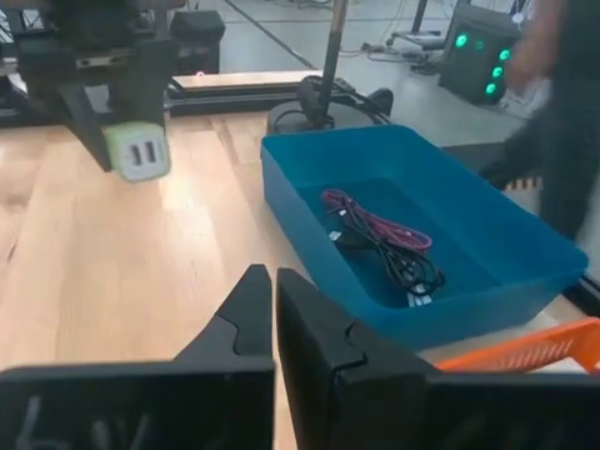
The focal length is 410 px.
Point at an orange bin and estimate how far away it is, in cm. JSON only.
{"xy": [586, 341], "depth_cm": 26.6}
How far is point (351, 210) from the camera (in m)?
0.400
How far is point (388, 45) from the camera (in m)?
3.837
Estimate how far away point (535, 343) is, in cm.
25.5
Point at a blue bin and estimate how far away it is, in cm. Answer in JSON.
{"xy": [509, 263], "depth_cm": 36.4}
